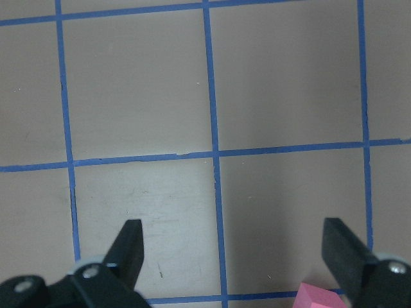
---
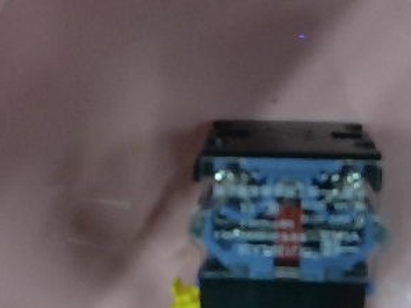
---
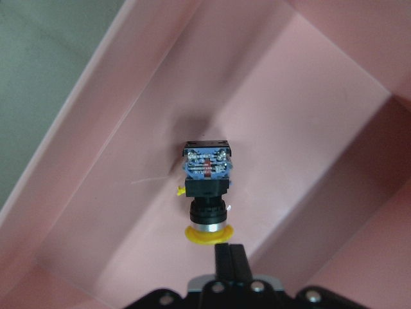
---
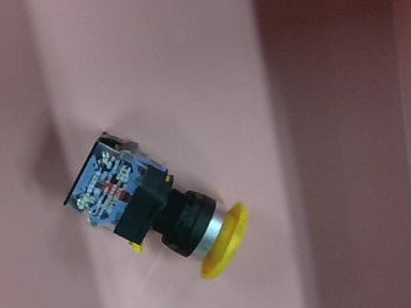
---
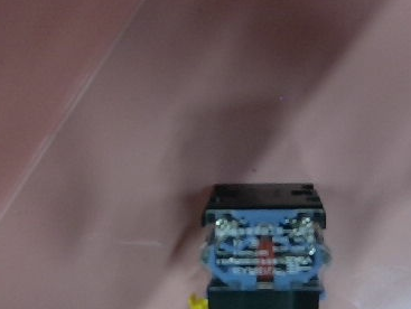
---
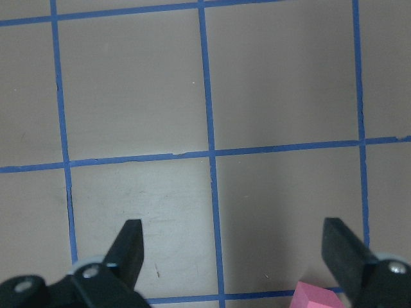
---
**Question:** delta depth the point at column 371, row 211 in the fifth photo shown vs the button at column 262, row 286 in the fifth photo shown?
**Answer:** Seen from the camera, the point at column 371, row 211 in the fifth photo shown lies further off than the button at column 262, row 286 in the fifth photo shown by about 2.2 centimeters.

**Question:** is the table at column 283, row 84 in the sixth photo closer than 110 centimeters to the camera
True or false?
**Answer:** true

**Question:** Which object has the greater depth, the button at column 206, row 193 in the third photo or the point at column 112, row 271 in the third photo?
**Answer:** Out of the button at column 206, row 193 in the third photo and the point at column 112, row 271 in the third photo, the one further from the camera is the point at column 112, row 271 in the third photo.

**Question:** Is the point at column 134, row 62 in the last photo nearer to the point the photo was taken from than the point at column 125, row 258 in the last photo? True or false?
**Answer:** false

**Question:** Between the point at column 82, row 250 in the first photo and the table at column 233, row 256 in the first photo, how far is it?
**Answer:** The distance separating the table at column 233, row 256 in the first photo and the point at column 82, row 250 in the first photo is roughly 24.7 centimeters.

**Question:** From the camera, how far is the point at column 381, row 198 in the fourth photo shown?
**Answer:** The image puts the point at column 381, row 198 in the fourth photo shown at a depth of 28.4 centimeters.

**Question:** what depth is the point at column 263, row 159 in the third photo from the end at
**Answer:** Along the camera's viewing axis, the point at column 263, row 159 in the third photo from the end is 27.3 centimeters out.

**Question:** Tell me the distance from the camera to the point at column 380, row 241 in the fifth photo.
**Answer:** The estimated depth of the point at column 380, row 241 in the fifth photo from the camera is 16.9 centimeters.

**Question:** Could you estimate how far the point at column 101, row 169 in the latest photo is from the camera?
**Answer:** By my estimate, the point at column 101, row 169 in the latest photo is 48.6 centimeters from the camera.

